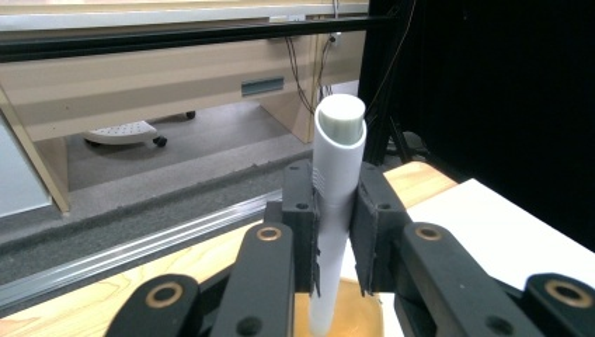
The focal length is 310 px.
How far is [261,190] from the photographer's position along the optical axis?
1405 millimetres

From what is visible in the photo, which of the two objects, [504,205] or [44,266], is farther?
[44,266]

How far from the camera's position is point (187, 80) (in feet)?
3.966

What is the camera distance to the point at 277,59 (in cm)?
136.2

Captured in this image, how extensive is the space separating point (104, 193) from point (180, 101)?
0.534 m

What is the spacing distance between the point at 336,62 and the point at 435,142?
24.83 inches

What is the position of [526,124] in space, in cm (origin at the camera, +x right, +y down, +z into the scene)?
(82.3, -16.0, 108.6)

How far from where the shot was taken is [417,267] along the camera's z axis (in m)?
0.062

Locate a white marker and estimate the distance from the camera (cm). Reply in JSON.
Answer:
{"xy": [334, 204], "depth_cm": 9.3}

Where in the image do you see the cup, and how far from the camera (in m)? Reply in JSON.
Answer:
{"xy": [344, 319], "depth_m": 0.230}

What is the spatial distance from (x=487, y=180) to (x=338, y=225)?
1436 millimetres

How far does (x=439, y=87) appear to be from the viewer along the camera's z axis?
137.2cm

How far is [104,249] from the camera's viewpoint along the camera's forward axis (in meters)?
1.100

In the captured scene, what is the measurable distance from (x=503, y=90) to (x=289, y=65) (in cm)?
87.4

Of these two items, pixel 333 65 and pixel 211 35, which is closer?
pixel 211 35

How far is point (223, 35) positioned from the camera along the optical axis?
87.4 centimetres

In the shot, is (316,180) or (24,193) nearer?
(316,180)

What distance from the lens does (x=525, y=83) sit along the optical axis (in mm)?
1052

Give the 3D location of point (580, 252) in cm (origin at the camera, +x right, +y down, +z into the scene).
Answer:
(35.7, 10.5, 38.3)
